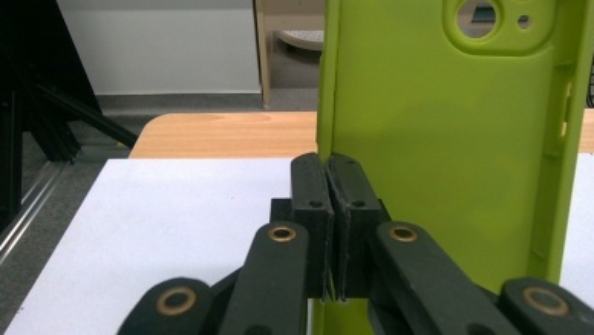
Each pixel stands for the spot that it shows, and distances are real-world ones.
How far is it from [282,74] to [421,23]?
1.586m

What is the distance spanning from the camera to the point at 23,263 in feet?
2.983

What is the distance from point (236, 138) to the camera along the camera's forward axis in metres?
0.322

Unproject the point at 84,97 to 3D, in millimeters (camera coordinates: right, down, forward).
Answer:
(-730, -242, 1106)

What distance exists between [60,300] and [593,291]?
12.02 inches

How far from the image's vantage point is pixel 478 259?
0.116m

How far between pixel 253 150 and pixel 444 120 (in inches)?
8.74

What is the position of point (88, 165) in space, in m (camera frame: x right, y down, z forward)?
(-0.772, -0.006, 1.195)

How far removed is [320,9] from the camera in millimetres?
1186

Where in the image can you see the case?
[455, 132]

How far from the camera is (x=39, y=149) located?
1.226 meters

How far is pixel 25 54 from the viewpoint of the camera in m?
0.955

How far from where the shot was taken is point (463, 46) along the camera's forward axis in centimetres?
10.0

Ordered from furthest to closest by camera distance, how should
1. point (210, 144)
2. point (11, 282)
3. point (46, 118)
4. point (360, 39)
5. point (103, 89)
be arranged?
point (103, 89), point (46, 118), point (11, 282), point (210, 144), point (360, 39)

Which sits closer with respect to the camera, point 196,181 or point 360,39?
point 360,39

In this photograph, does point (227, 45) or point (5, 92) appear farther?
point (227, 45)

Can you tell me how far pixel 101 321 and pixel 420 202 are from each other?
17.8 centimetres

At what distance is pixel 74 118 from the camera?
1178 mm
